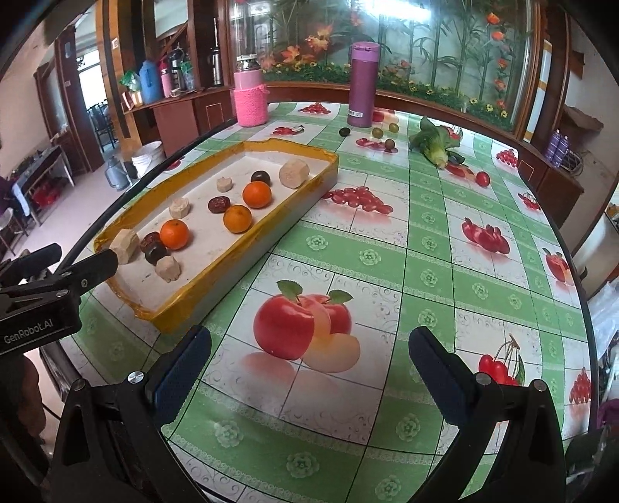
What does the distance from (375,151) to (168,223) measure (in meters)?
0.374

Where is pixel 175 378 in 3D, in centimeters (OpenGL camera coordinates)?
(-4.8, -4.3, -6.8)

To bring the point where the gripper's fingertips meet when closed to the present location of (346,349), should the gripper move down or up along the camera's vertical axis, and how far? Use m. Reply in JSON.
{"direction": "down", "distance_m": 0.036}

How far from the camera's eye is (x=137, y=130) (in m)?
1.459

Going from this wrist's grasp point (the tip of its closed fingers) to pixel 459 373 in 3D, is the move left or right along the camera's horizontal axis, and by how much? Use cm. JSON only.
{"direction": "right", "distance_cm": 5.3}

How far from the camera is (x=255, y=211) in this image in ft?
0.932

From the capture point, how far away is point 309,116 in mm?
557

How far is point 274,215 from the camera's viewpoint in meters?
0.210

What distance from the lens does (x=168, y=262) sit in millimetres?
207

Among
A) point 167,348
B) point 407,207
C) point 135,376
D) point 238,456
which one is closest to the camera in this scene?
point 135,376

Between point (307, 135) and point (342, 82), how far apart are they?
95.3 centimetres

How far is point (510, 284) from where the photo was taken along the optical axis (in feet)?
0.703

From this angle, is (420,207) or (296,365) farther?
(420,207)

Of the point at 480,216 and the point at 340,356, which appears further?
the point at 480,216

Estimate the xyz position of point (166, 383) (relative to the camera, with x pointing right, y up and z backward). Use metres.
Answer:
(-0.048, -0.043, -0.063)

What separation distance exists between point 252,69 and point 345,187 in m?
0.377

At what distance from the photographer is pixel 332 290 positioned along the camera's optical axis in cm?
21.3

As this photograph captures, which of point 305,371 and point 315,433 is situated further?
point 305,371

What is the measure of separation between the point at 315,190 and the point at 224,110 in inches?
56.71

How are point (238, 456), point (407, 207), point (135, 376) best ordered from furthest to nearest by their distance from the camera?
point (407, 207) > point (238, 456) > point (135, 376)

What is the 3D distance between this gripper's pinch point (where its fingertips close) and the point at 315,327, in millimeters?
64

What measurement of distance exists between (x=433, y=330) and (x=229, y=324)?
0.179 m

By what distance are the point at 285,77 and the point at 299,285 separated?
1402mm

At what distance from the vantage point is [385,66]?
941mm

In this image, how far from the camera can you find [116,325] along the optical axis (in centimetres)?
17.9

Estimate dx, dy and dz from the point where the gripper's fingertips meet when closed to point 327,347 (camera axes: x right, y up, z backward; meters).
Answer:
(0.015, -0.034, -0.050)

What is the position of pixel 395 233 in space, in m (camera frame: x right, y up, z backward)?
(0.102, 0.028, -0.263)
